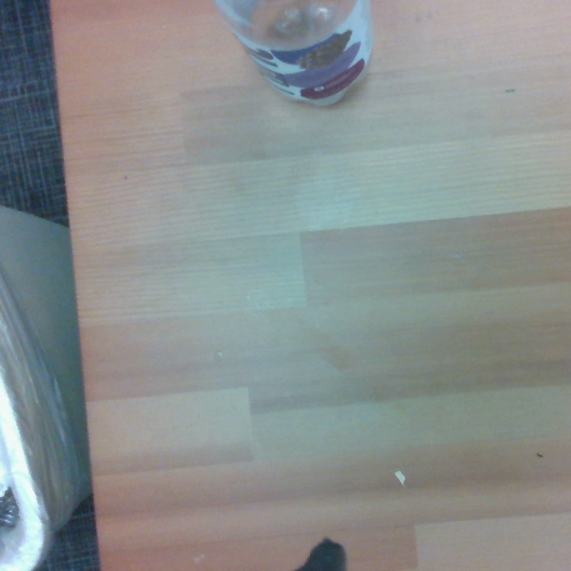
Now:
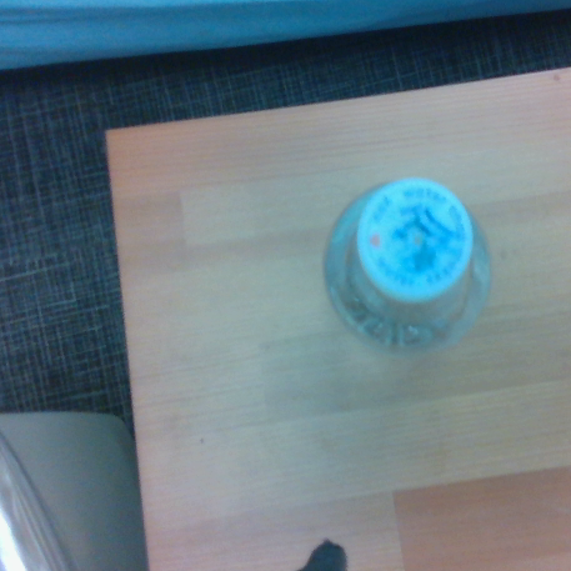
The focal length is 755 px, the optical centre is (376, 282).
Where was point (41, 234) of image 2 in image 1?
[23, 61]
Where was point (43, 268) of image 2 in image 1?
[24, 94]
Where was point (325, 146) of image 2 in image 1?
out of view
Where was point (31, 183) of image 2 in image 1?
[15, 9]
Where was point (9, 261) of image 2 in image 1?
out of view
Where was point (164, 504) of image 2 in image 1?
[90, 232]
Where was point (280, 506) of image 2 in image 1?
[196, 240]
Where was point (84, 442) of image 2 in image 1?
[53, 245]
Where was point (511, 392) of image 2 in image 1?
[415, 149]
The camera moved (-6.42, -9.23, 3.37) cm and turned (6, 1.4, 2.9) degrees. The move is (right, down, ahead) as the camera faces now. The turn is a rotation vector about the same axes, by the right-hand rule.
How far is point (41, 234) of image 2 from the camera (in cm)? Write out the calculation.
In image 1: (23, 61)
Lens distortion: small
Without the rotation = (23, 61) rotated by (-6, -1.4, -2.9) degrees = (0, 161)
Parallax in y = 161 - 234 = -73 px
Pixels from centre = 161 - 282 = -121 px
Depth = (focal length · move down - pixels from centre · move ahead) / parallax = (755 · (-9.23) - (-121) · 3.37) / (-73) = (-6968.65 - (-407.77)) / (-73) = -6560.88 / (-73) = 89.9 cm
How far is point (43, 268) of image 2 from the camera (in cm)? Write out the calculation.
In image 1: (24, 94)
Lens distortion: small
Without the rotation = (24, 94) rotated by (-6, -1.4, -2.9) degrees = (1, 193)
Parallax in y = 193 - 268 = -75 px
Pixels from centre = 193 - 282 = -89 px
Depth = (focal length · move down - pixels from centre · move ahead) / parallax = (755 · (-9.23) - (-89) · 3.37) / (-75) = (-6968.65 - (-299.93)) / (-75) = -6668.72 / (-75) = 88.9 cm
